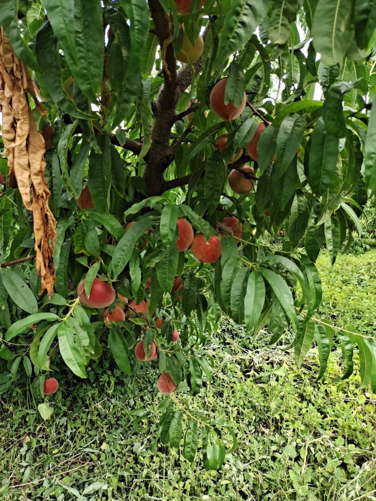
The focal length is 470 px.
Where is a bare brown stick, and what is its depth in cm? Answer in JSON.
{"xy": [176, 183], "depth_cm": 111.3}
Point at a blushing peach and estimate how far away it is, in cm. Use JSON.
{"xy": [220, 102], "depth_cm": 85.8}
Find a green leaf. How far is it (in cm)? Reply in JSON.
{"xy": [55, 73], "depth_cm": 61.4}
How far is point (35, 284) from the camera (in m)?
1.033
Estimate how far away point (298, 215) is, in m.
0.899
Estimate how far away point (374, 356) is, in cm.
98.5
